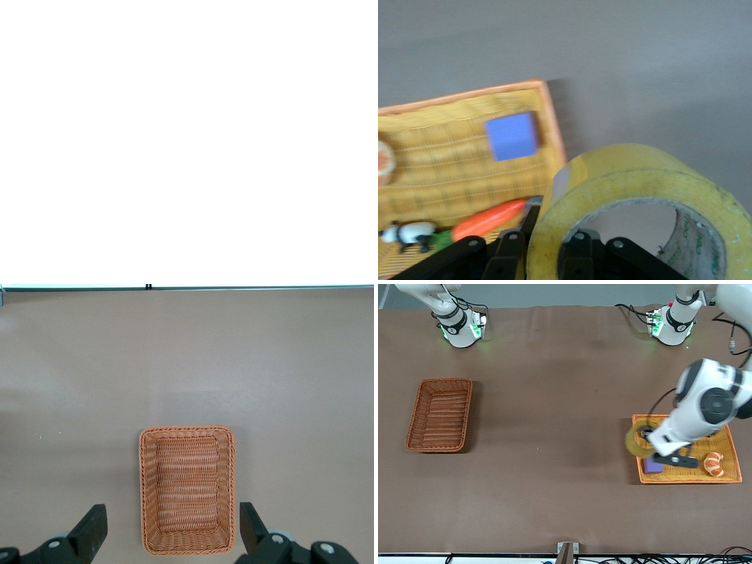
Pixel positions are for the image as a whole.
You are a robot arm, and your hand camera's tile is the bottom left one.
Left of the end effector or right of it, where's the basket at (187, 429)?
Going by the photo, right.
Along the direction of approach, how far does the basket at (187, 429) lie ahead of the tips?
Looks like 43.5 cm.
